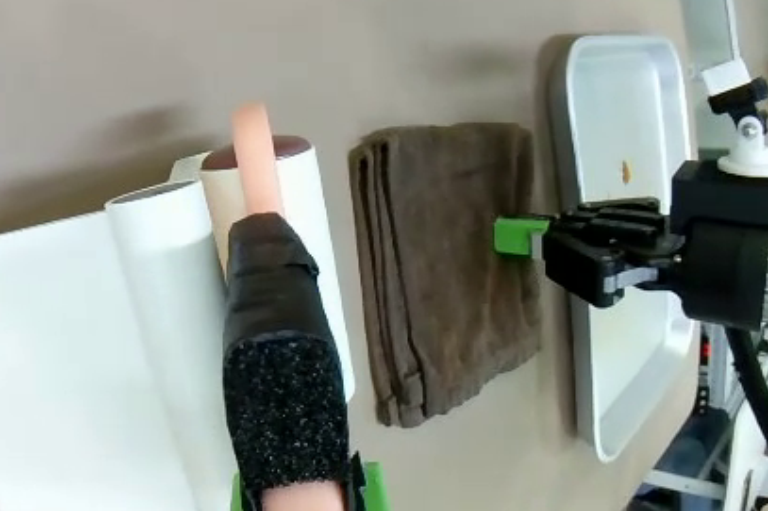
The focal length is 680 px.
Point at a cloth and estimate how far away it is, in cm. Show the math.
Pixel: (451, 304)
Opposite edges: (438, 127), (463, 400)
Size in pixels = √((463 − 438)² + (400 − 127)²) = 274 px
Real size ≈ 16.3 cm
Distance = focal length × real size / size in pixels = 680 × 16.3 / 274 = 40.5 cm
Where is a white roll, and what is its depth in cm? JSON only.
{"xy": [157, 223], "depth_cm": 16.7}
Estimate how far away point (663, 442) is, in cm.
77.5
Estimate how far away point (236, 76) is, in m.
0.284
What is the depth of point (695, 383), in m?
0.868
